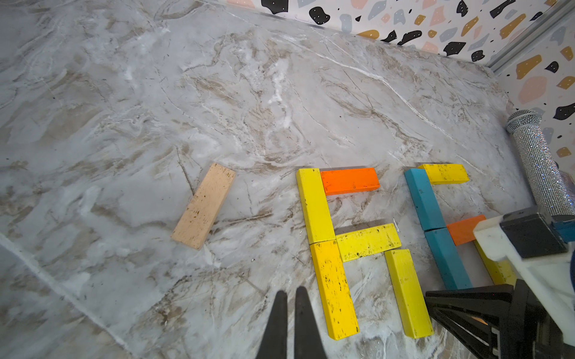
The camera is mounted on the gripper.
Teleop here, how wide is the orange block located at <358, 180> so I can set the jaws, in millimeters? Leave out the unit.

31

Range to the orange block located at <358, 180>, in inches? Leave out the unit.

11.1

